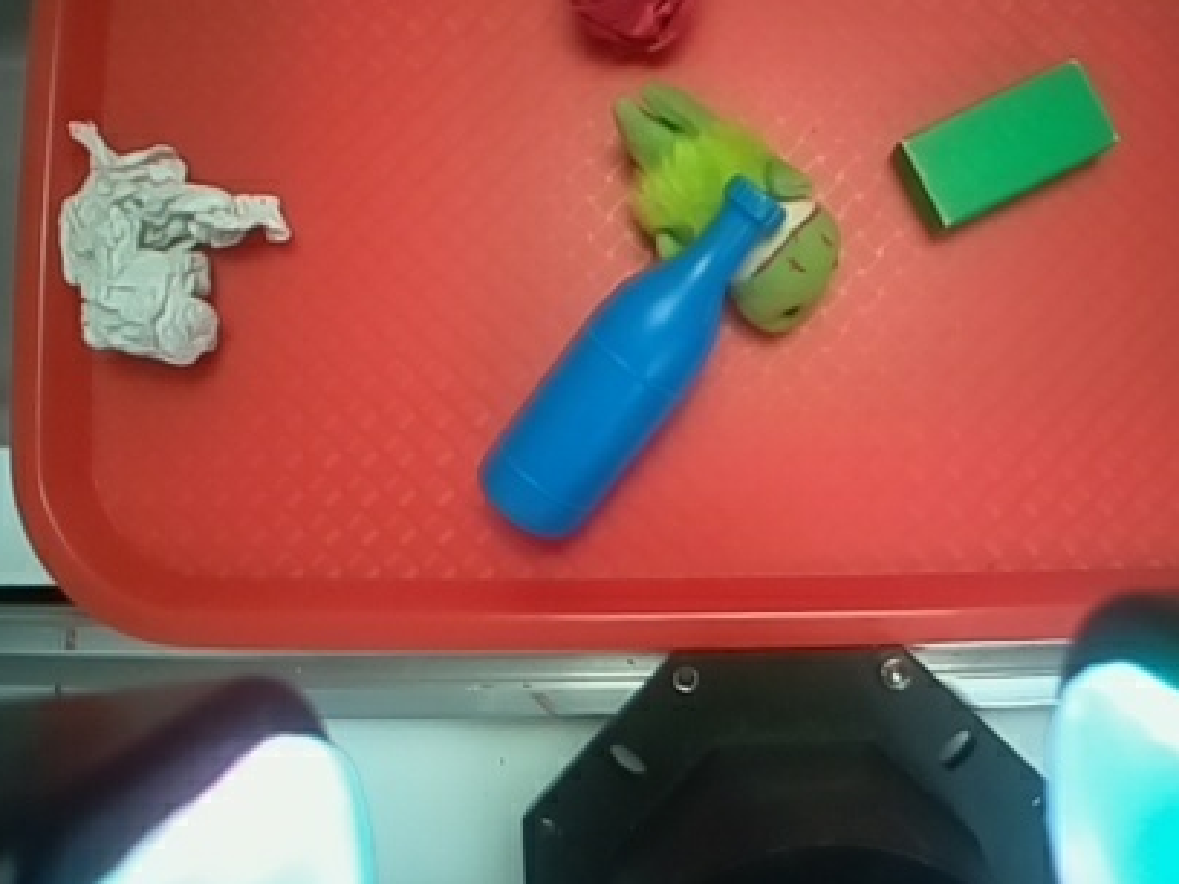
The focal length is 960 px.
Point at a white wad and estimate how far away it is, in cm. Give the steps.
Position in the image: (143, 247)
Edges: (126, 353), (184, 165)
Apparent span = sqrt((184 - 126)^2 + (353 - 165)^2) = 197 px
Physical span: about 5.6 cm
Depth = focal length * physical span / apparent span = 960 * 5.6 / 197 = 27.3 cm
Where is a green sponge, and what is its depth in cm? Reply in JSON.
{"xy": [1004, 145], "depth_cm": 27.4}
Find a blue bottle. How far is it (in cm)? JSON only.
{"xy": [616, 391], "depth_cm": 24.7}
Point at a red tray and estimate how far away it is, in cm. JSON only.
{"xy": [102, 533], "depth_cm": 27.0}
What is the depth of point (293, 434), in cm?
27.8
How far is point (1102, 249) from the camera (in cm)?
28.9
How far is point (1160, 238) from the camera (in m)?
0.29
